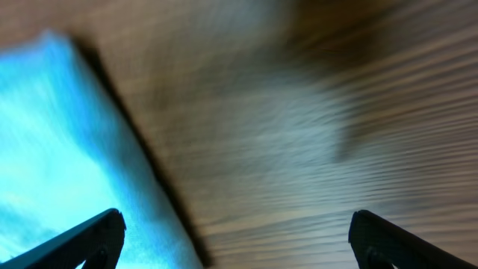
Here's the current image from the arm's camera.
(1) In this image, is the blue fabric near <75, 168> less than 20 cm from the tips of the fingers?
Solution: Yes.
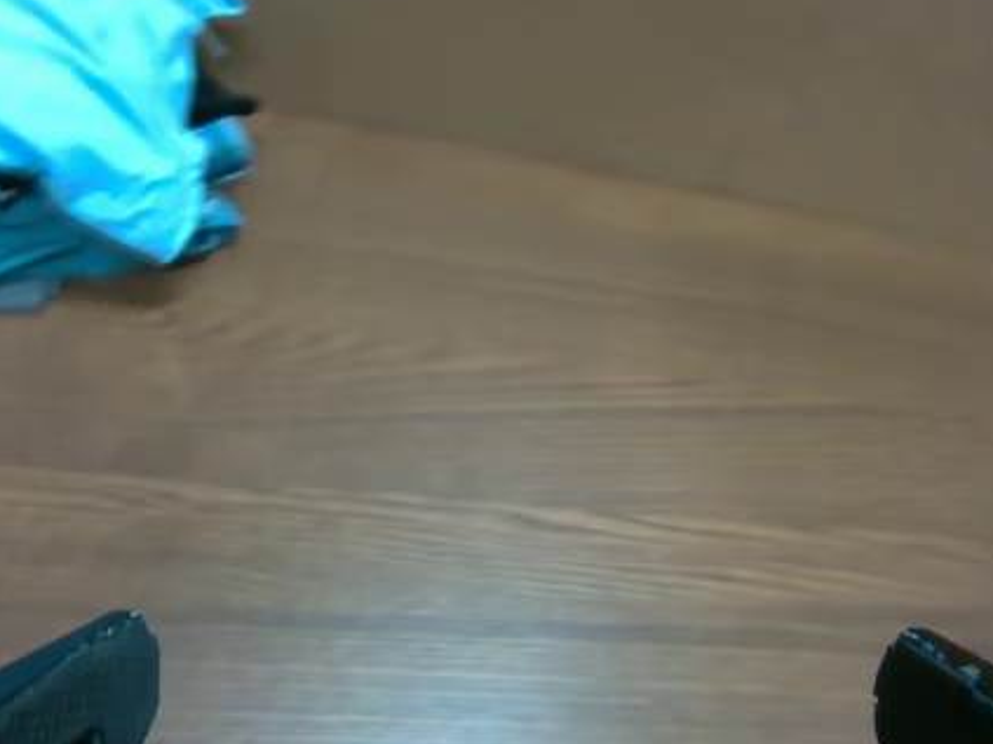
(2) In this image, is the blue fabric near <1, 69> less than 60 cm from the tips of the fingers?
Solution: Yes.
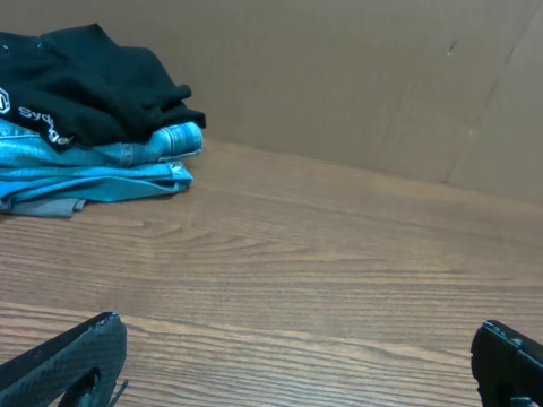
(3) In this image, is the blue cloth near <5, 174> less than 80 cm from the tips of the fingers?
Solution: Yes.
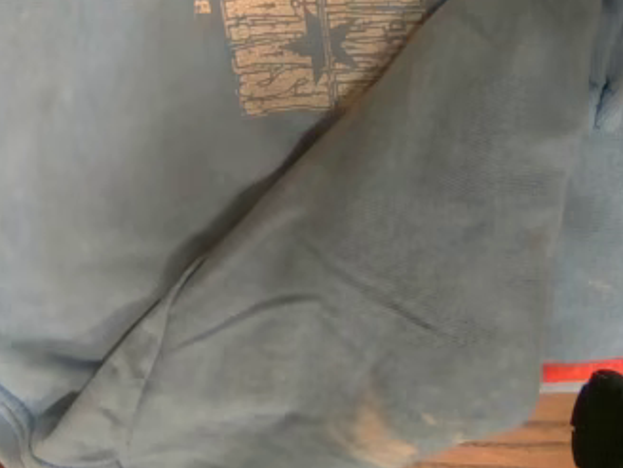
(4) In this image, is the T-shirt near <363, 126> less than 4 cm from the tips of the fingers?
Solution: No.
